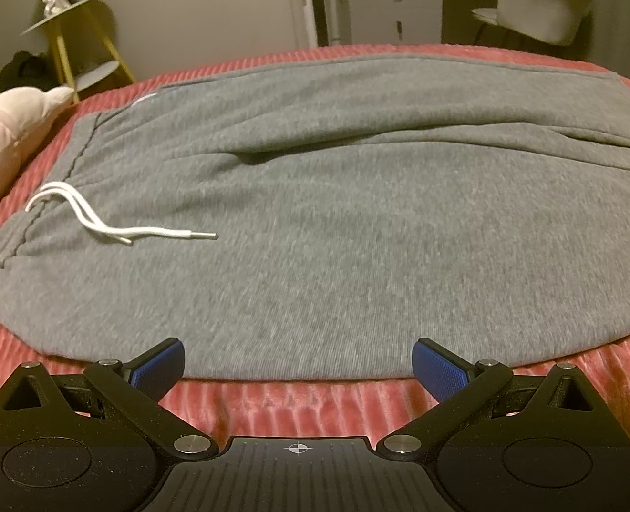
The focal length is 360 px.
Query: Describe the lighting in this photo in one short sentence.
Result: The lighting is dim and warm, with the background in shadow.
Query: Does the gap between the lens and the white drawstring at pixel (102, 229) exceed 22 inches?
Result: No
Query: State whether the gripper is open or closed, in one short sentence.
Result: The gripper is open, with a wide gap between its two fingers.
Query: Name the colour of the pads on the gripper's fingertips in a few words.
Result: Dark blue.
